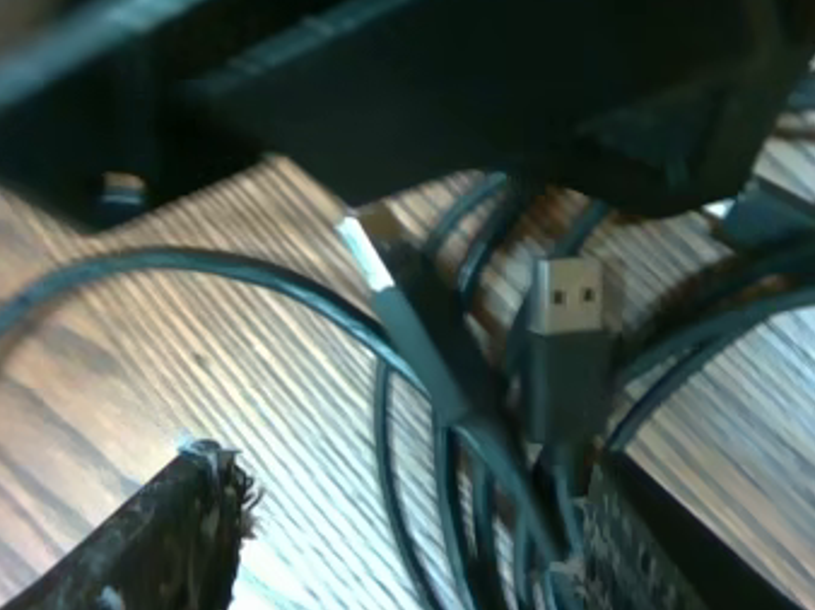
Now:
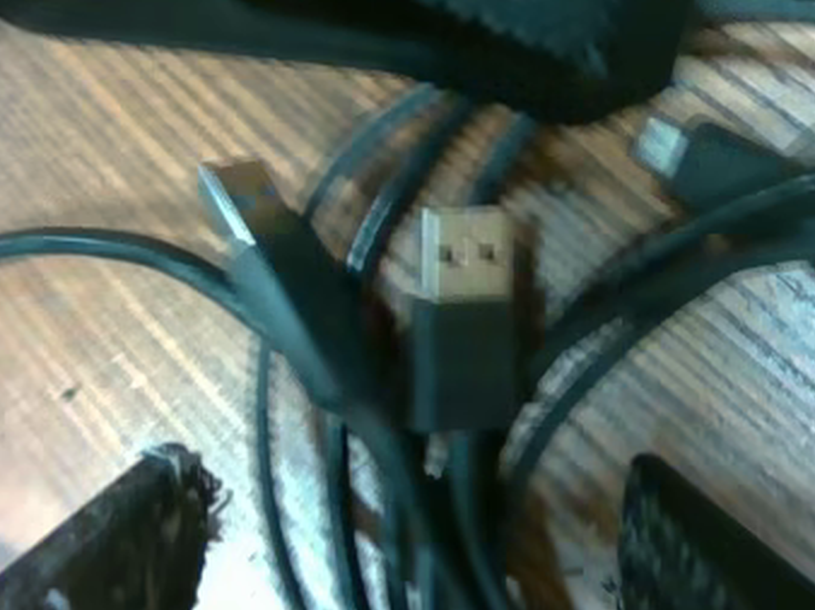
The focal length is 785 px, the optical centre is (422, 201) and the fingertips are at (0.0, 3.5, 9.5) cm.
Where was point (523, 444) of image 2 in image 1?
[612, 435]
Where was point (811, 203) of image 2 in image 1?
out of view
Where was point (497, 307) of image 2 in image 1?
[594, 336]
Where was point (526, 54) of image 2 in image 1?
[629, 161]
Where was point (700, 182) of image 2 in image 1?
[754, 231]
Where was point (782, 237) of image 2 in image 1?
out of view
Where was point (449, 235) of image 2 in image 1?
[557, 281]
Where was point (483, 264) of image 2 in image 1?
[584, 303]
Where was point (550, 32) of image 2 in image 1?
[651, 150]
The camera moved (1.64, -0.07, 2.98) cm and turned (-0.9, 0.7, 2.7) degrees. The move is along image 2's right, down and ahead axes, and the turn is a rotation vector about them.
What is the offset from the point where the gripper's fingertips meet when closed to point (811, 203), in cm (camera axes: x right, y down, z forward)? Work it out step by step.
Same point in image 1: out of view, so can't triangulate
Depth by eye ≈ 10.2 cm
Right of the camera = (x − centre x) × depth ÷ focal length = (811 − 422) × 10.2 ÷ 785 = 5.1 cm
Down from the camera = (y − centre y) × depth ÷ focal length = (203 − 201) × 10.2 ÷ 785 = 0.0 cm
From the fingertips = (right, down, depth) − fingertips = (5.1, 0.0, 10.2) − (0.0, 3.5, 9.5) = (5.1, -3.5, 0.7) cm
Would the fingertips close on that exact spot? no
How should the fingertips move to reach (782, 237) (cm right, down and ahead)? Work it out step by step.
Same point in image 1: out of view, so can't triangulate
Depth by eye ≈ 10.4 cm
Right of the camera = (x − centre x) × depth ÷ focal length = (782 − 422) × 10.4 ÷ 785 = 4.8 cm
Down from the camera = (y − centre y) × depth ÷ focal length = (237 − 201) × 10.4 ÷ 785 = 0.5 cm
From the fingertips = (right, down, depth) − fingertips = (4.8, 0.5, 10.4) − (0.0, 3.5, 9.5) = (4.8, -3.0, 0.9) cm
Would the fingertips close on that exact spot? no
